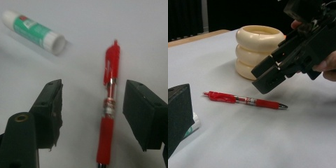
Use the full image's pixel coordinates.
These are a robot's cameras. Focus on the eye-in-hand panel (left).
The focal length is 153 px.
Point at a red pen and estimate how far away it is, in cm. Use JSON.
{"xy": [108, 115], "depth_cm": 14.3}
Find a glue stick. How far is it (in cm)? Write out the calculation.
Location: (34, 31)
Edges: (28, 40), (38, 22)
Apparent size = √((38 − 28)² + (40 − 22)²) = 21 px
True size ≈ 2.5 cm
Distance = focal length × true size ÷ apparent size = 153 × 2.5 ÷ 21 = 18.2 cm
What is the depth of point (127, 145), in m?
0.137
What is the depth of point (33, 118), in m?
0.067
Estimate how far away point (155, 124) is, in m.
0.071
